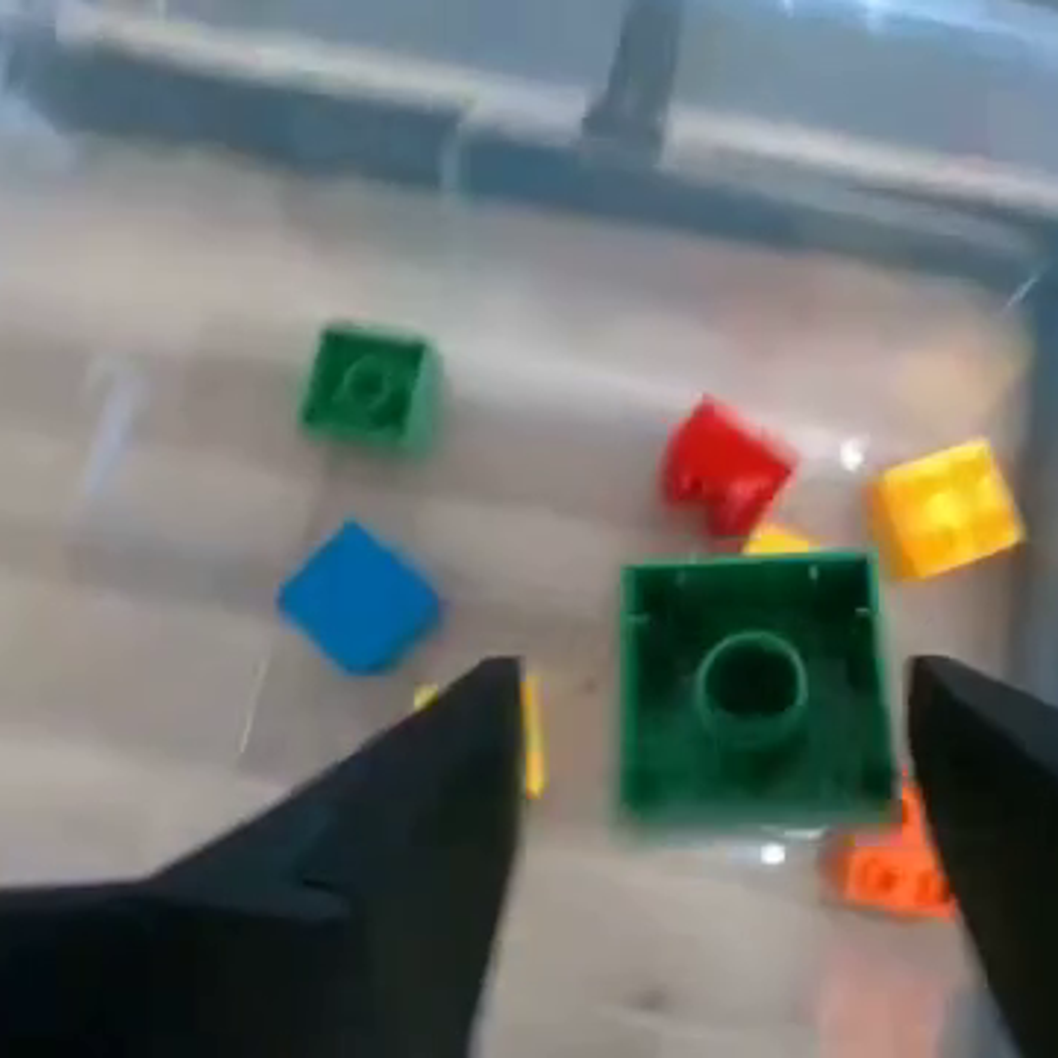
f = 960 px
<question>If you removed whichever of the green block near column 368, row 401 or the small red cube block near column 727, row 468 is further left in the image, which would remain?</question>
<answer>the small red cube block</answer>
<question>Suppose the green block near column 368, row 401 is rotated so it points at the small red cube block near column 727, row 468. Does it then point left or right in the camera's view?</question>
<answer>right</answer>
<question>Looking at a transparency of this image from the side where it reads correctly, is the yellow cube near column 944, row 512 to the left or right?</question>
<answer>right</answer>
